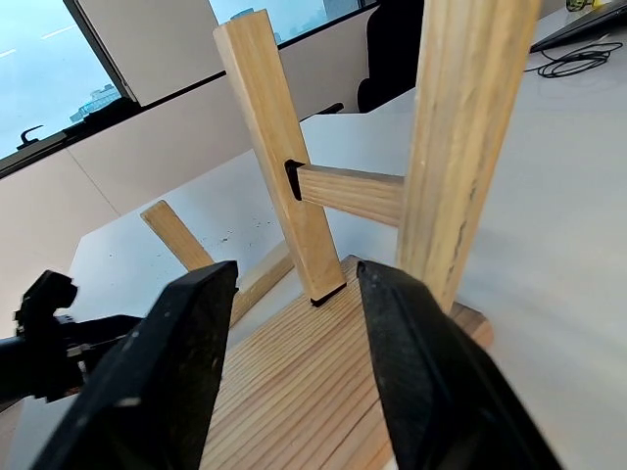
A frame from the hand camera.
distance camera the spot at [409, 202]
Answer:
Maybe 121 mm.
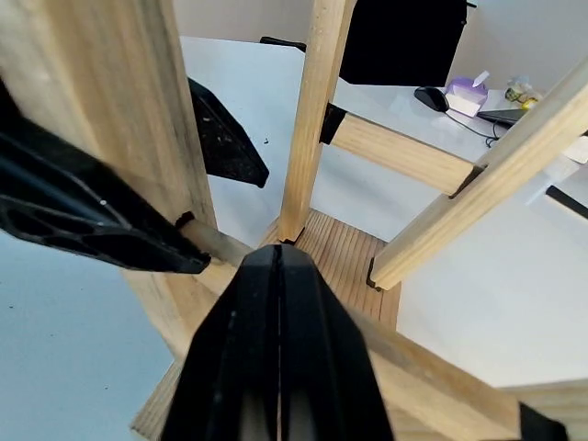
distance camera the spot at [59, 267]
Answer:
Maybe 217 mm.
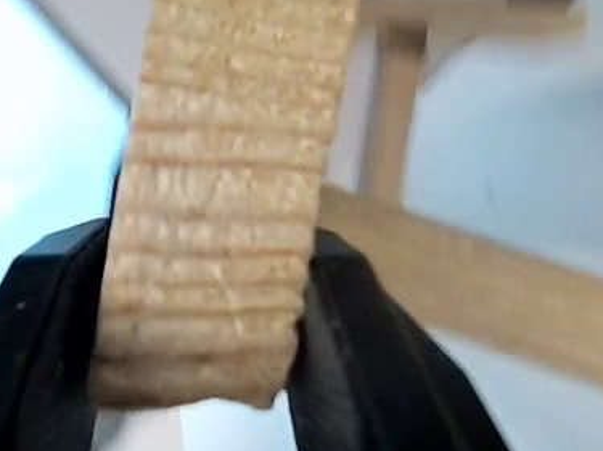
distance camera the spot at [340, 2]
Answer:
Maybe 77 mm.
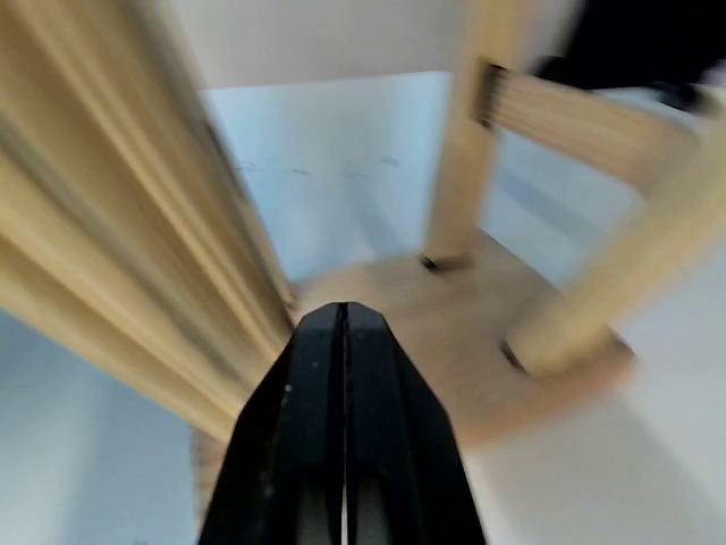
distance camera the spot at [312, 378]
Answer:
Maybe 67 mm.
